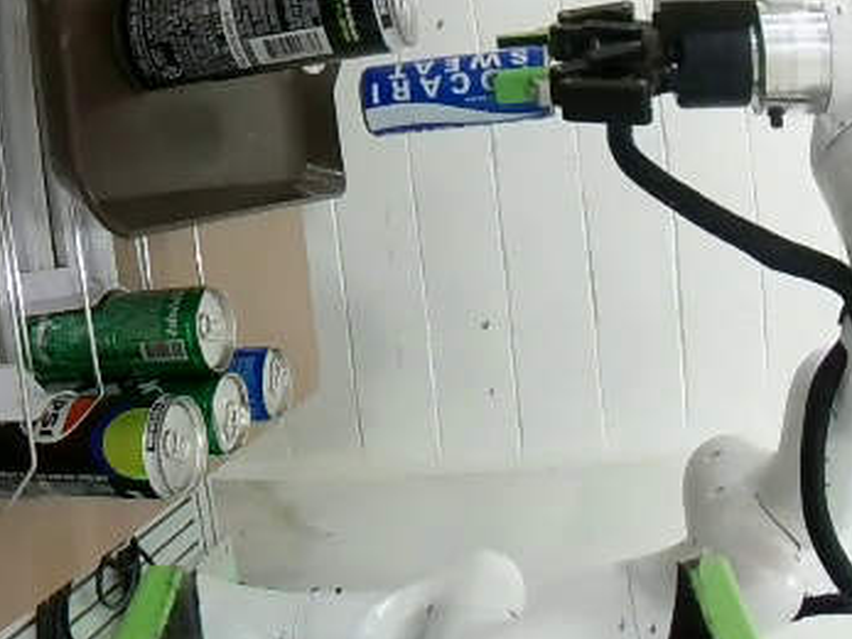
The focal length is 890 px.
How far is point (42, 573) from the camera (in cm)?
55.8
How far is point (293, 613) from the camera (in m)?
0.956
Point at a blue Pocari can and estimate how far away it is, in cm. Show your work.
Pixel: (440, 92)
Edges: (361, 103), (546, 80)
Span in the image = sqrt((546 - 361)^2 + (103 - 80)^2) = 186 px
Physical span ≈ 12.9 cm
Depth = focal length * physical span / span in the image = 890 * 12.9 / 186 = 61.7 cm
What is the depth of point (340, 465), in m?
2.016
